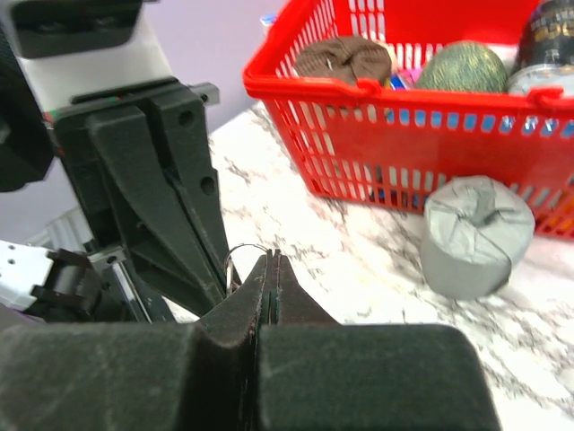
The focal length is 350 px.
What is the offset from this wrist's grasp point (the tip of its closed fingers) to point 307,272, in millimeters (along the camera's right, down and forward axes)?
(32, 59, 356)

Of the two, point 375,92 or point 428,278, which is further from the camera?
point 428,278

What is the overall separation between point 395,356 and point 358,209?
20.72 inches

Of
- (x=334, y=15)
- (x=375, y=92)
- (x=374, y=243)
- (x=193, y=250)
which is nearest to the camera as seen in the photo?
(x=193, y=250)

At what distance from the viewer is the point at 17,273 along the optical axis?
38.8 centimetres

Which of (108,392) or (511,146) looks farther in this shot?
(511,146)

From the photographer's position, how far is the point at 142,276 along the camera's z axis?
19.5 cm

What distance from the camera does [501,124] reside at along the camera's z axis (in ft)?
1.084

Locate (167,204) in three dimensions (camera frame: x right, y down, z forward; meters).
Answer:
(-0.055, -0.006, 0.159)

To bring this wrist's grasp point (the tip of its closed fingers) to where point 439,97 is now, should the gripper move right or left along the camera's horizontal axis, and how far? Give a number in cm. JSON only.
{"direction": "right", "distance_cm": 14.2}

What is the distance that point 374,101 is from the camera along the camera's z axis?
1.124 ft

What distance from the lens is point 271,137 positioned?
0.693 metres

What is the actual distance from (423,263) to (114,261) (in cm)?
37.0

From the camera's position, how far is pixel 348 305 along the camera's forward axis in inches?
18.25

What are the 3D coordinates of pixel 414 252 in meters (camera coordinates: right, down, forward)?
(0.174, 0.049, 0.486)

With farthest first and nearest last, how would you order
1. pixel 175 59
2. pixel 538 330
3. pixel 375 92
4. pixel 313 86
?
pixel 175 59, pixel 538 330, pixel 313 86, pixel 375 92

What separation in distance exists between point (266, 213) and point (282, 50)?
0.816ft

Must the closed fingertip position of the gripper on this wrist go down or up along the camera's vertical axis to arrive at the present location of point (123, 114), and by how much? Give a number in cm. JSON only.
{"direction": "up", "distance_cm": 6.2}

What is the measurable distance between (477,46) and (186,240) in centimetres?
47.3

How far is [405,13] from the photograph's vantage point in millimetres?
547

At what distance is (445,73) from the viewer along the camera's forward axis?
0.452 meters

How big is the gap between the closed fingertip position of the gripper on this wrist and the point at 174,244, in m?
0.048

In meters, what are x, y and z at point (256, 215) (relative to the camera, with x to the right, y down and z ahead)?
(-0.055, -0.002, 0.587)

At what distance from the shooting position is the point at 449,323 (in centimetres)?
42.2

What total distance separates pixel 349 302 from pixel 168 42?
53.7 cm

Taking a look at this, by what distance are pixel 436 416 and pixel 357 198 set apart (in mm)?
517

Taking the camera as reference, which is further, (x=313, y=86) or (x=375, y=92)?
(x=313, y=86)
